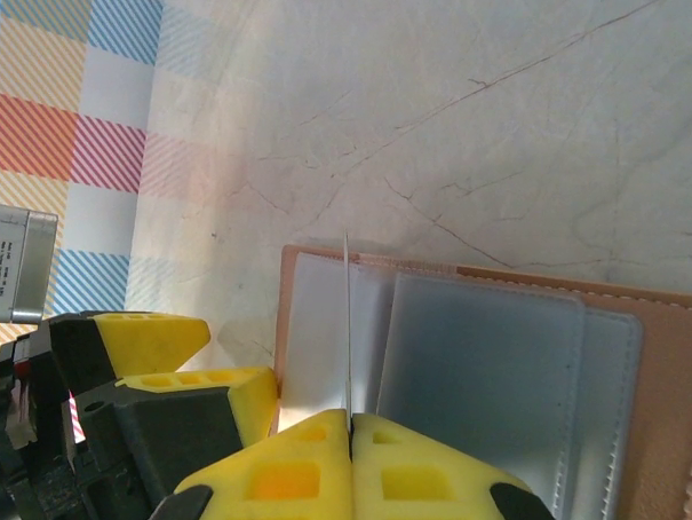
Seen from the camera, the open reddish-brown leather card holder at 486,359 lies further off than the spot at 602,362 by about 2 centimeters.
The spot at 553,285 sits 10 centimeters from the camera.
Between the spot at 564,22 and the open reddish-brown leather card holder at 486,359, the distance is 8 centimeters.
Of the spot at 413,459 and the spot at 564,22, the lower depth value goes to the spot at 413,459.
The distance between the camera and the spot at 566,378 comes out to 9 centimeters.
